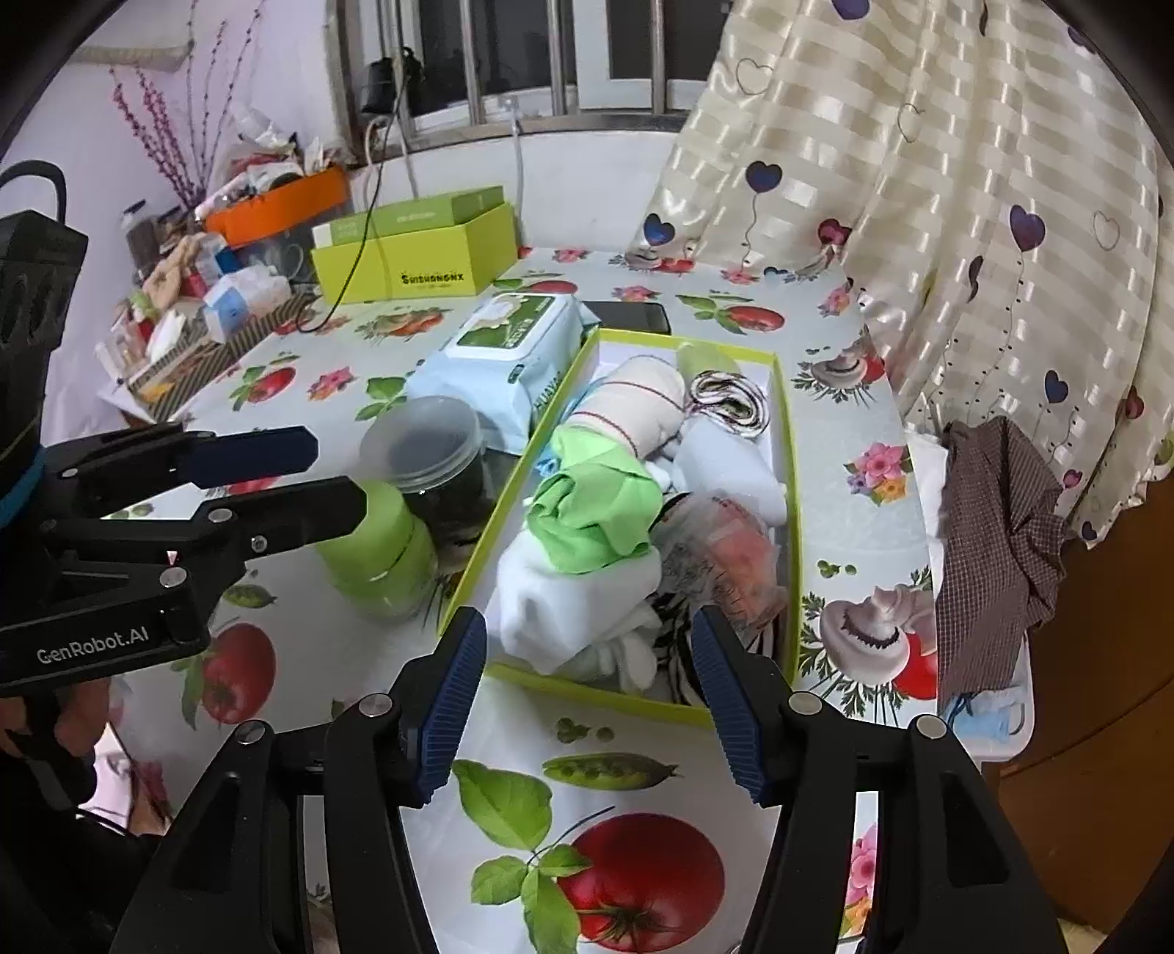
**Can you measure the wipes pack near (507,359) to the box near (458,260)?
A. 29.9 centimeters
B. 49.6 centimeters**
A. 29.9 centimeters

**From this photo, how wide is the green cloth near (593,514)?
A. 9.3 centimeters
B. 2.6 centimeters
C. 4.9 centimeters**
C. 4.9 centimeters

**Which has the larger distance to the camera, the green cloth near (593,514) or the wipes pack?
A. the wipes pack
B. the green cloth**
A. the wipes pack

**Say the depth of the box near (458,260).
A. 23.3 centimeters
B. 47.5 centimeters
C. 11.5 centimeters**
B. 47.5 centimeters

